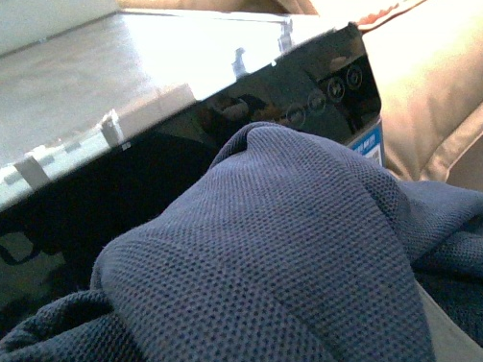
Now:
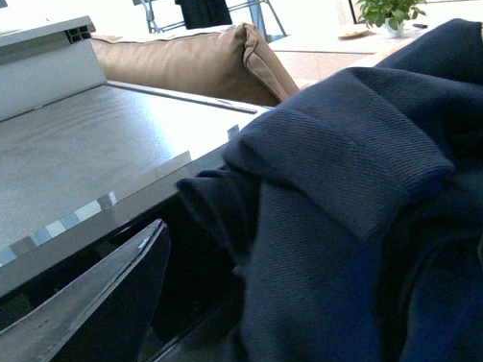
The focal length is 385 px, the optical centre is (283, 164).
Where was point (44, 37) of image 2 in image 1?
out of view
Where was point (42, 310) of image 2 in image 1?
on the gripper
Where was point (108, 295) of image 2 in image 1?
on the gripper
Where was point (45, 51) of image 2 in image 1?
out of view
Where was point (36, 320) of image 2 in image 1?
on the gripper
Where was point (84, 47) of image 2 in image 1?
out of view
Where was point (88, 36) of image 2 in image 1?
out of view
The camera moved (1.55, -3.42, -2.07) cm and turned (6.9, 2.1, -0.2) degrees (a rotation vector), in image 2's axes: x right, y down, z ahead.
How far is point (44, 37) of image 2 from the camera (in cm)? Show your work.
Match in image 1: out of view, so can't triangulate
Depth ≈ 61.9 cm
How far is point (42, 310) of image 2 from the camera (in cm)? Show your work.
Match in image 1: it moves with the camera, so can't triangulate
Depth ≈ 6.7 cm
